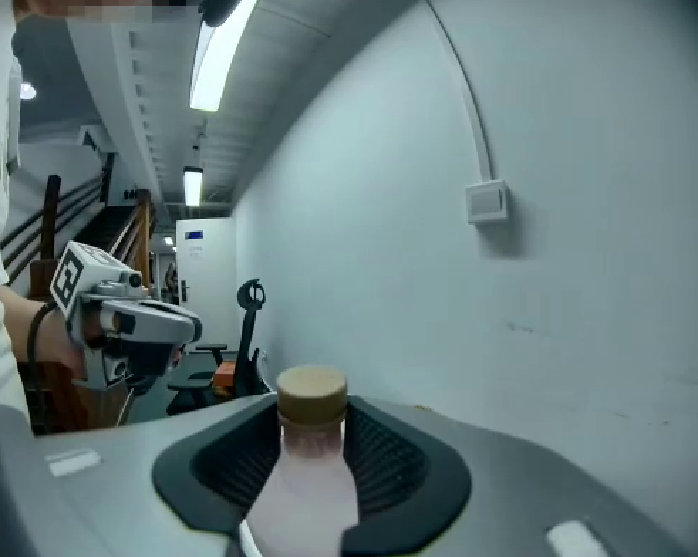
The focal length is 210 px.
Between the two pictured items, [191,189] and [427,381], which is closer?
[427,381]

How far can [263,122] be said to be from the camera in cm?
176.2

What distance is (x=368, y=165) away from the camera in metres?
0.777

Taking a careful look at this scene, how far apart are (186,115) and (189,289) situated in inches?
89.22

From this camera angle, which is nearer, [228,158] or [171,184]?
[228,158]

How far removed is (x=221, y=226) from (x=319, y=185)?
250.8cm

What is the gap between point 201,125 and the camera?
157.0cm

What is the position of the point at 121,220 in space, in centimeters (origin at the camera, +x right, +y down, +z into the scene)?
(-447.3, -128.3, 282.9)

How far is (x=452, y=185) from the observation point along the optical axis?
0.541 metres

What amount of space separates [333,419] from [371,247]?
0.724 metres

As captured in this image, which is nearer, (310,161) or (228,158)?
(310,161)

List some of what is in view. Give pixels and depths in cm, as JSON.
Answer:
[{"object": "tan cap", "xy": [314, 391], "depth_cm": 8.6}]

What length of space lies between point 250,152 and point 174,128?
2.911 ft

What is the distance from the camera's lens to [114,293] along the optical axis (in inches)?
5.94

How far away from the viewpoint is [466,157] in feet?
1.643

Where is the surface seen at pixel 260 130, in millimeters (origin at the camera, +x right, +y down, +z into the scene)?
(-847, -1552, 1861)

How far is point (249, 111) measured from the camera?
5.119 feet

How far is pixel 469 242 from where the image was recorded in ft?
1.697
